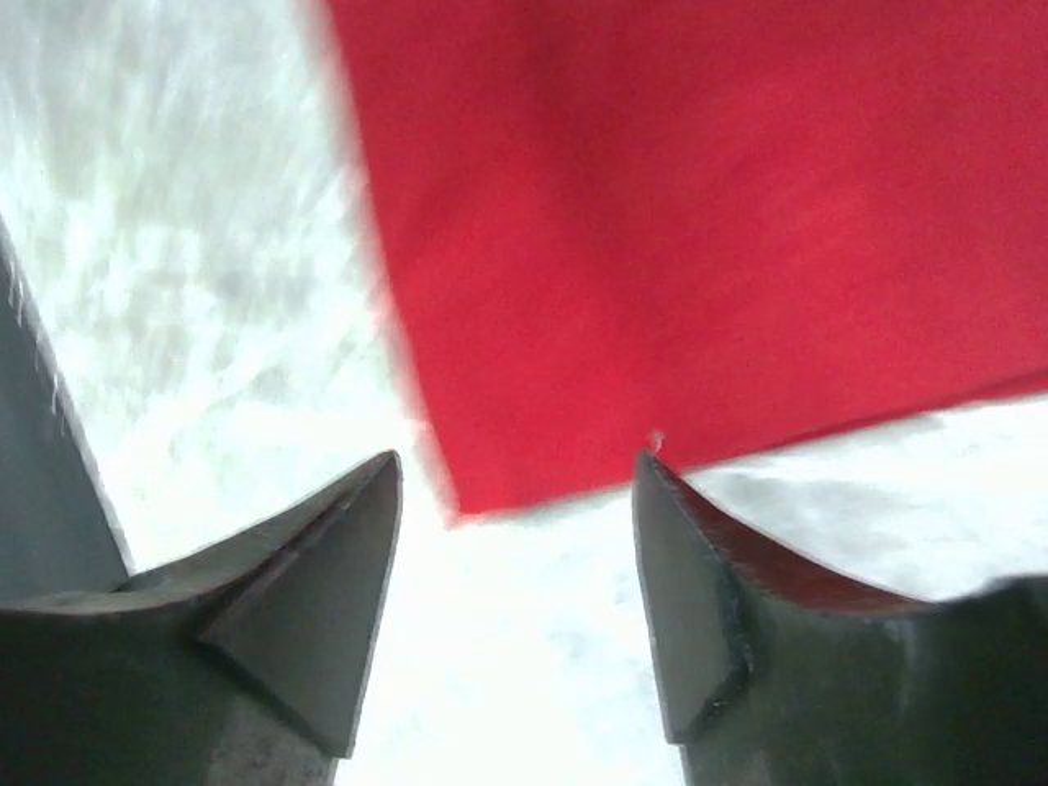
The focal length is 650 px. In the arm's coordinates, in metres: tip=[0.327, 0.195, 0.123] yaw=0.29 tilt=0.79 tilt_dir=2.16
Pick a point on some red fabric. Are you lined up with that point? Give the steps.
Red fabric: at (737, 228)
Going straight down, the gripper lands at: (603, 403)
Gap right in the picture ~ 0.047 m
Gap up in the picture ~ 0.064 m
Picture right, in the arm's axes = (cos(yaw), sin(yaw)) = (cos(0.29), sin(0.29)) = (0.958, 0.286)
Picture up, in the arm's axes = (-sin(yaw), cos(yaw)) = (-0.286, 0.958)
Move = gap right * picture right + gap up * picture up = 0.047 * (0.958, 0.286) + 0.064 * (-0.286, 0.958) = (0.027, 0.075) m
New position = tip + move = (0.327, 0.195) + (0.027, 0.075) = (0.354, 0.270) m
Distance to move = sqrt(0.027**2 + 0.075**2) = 0.080 m
Lined up (within 0.02 m)? 0.080 >= 0.02, so no
